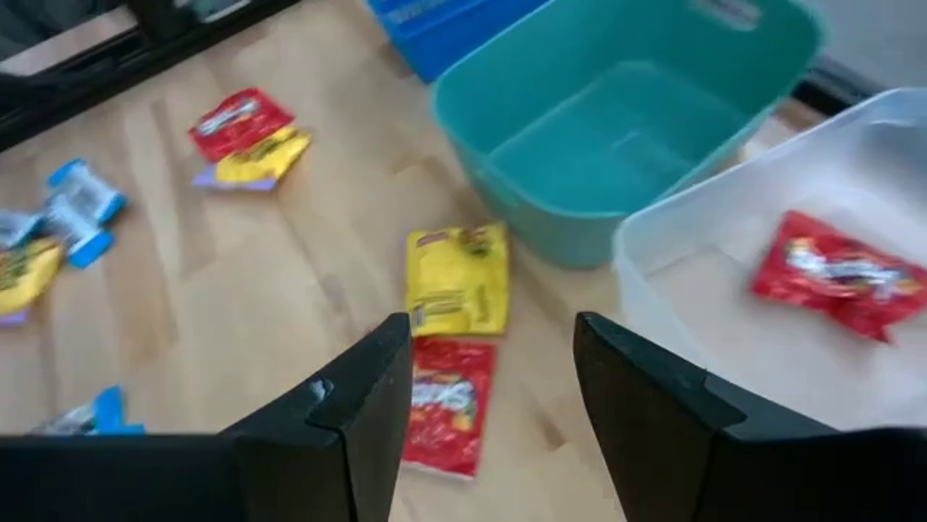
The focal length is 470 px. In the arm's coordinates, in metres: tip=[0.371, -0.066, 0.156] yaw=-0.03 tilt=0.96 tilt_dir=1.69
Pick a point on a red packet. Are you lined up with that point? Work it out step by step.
Red packet: pixel (445, 406)
Where the gripper would land if it went straight down: (547, 465)
Offset right in the picture ≈ -0.052 m
Offset up in the picture ≈ 0.030 m
Picture right, in the arm's axes = (cos(yaw), sin(yaw)) = (cos(-0.03), sin(-0.03)) = (1.000, -0.030)
Picture up, in the arm's axes = (-sin(yaw), cos(yaw)) = (0.030, 1.000)
Move = offset right × picture right + offset up × picture up = -0.052 × (1.000, -0.030) + 0.030 × (0.030, 1.000) = (-0.051, 0.032) m
New position = tip + move = (0.371, -0.066) + (-0.051, 0.032) = (0.320, -0.034) m
Distance to move = √((-0.051)² + 0.032²) = 0.060 m
Lined up (within 0.02 m)? 0.060 ≥ 0.02, so no
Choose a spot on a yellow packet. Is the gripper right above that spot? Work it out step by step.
Yellow packet: pixel (456, 279)
Where the gripper would land if it went straight down: (547, 465)
Offset right in the picture ≈ -0.042 m
Offset up in the picture ≈ 0.101 m
Picture right, in the arm's axes = (cos(yaw), sin(yaw)) = (cos(-0.03), sin(-0.03)) = (1.000, -0.030)
Picture up, in the arm's axes = (-sin(yaw), cos(yaw)) = (0.030, 1.000)
Move = offset right × picture right + offset up × picture up = -0.042 × (1.000, -0.030) + 0.101 × (0.030, 1.000) = (-0.039, 0.102) m
New position = tip + move = (0.371, -0.066) + (-0.039, 0.102) = (0.332, 0.036) m
Distance to move = √((-0.039)² + 0.102²) = 0.109 m
Lined up (within 0.02 m)? 0.109 ≥ 0.02, so no
